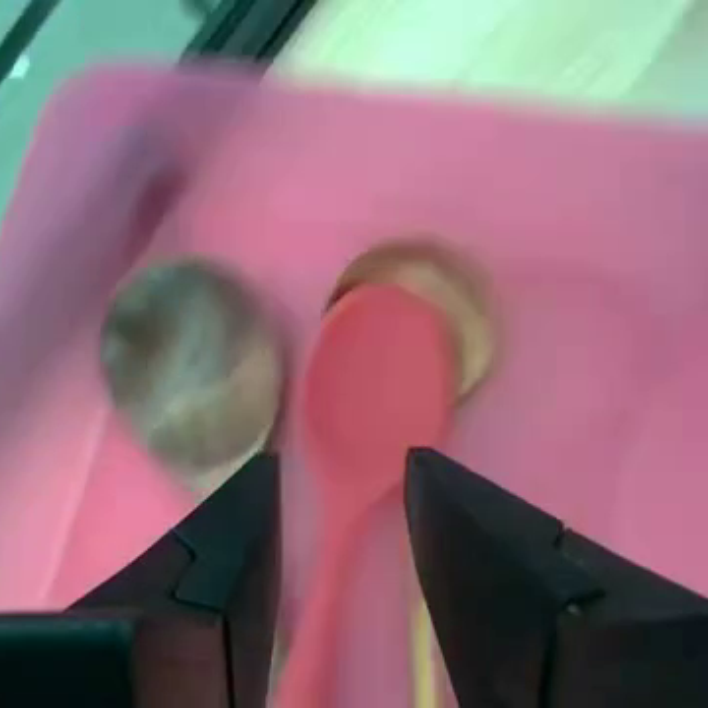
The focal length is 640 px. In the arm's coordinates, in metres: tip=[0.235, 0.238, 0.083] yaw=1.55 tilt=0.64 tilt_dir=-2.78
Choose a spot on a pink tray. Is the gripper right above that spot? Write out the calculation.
Pink tray: at (667, 297)
Spot straight below the gripper: (385, 489)
Gap right in the image: about 0.082 m
Gap up in the image: about 0.054 m
Image right, in the arm's axes = (cos(yaw), sin(yaw)) = (cos(1.55), sin(1.55)) = (0.021, 1.000)
Image up, in the arm's axes = (-sin(yaw), cos(yaw)) = (-1.000, 0.021)
Move = gap right * image right + gap up * image up = 0.082 * (0.021, 1.000) + 0.054 * (-1.000, 0.021) = (-0.052, 0.083) m
Goal = tip + move = (0.235, 0.238) + (-0.052, 0.083) = (0.183, 0.321) m
Distance to move = sqrt((-0.052)^2 + 0.083^2) = 0.098 m
Lined up (within 0.02 m)? 0.098 >= 0.02, so no
